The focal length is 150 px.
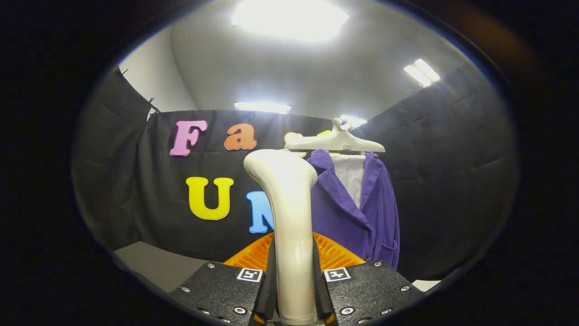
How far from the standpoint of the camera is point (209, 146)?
34.25 inches

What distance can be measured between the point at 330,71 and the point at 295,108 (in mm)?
1241

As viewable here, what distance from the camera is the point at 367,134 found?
114.7cm

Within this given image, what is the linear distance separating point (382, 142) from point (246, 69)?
2.011 m

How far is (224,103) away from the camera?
2.338 metres

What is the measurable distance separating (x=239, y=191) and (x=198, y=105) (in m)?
2.543

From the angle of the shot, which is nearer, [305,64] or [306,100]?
[305,64]

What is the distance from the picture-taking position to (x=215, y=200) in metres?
0.783

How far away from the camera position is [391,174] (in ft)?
2.785

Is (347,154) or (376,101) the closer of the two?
(347,154)

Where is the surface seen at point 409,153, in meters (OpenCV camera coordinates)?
(0.726, -0.108, 0.724)

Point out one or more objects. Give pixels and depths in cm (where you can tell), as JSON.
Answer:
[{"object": "white hanger", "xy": [337, 141]}, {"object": "purple corduroy jacket", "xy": [362, 213], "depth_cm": 38.1}, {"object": "white garment steamer", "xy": [289, 217], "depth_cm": 11.6}]

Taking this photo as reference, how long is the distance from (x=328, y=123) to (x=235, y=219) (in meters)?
1.170

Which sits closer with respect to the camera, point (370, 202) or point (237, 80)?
point (370, 202)

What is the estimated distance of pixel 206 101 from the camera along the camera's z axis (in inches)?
83.96

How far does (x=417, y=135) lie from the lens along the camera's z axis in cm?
65.6

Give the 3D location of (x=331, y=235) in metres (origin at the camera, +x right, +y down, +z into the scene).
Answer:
(0.100, 0.203, 0.349)

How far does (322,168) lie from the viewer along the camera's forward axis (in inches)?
15.59
